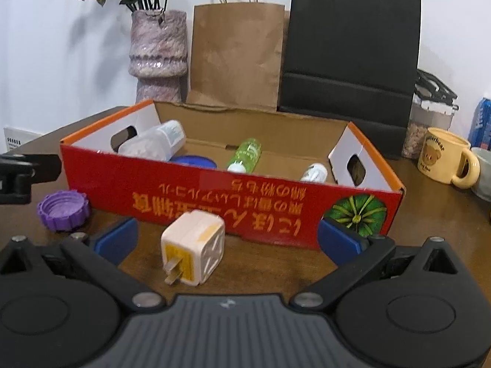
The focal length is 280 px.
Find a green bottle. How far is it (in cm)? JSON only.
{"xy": [245, 158], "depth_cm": 35.1}
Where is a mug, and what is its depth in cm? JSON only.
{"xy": [445, 156], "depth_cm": 36.9}
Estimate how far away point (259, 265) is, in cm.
21.6
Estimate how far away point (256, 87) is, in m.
0.55
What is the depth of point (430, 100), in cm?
41.6
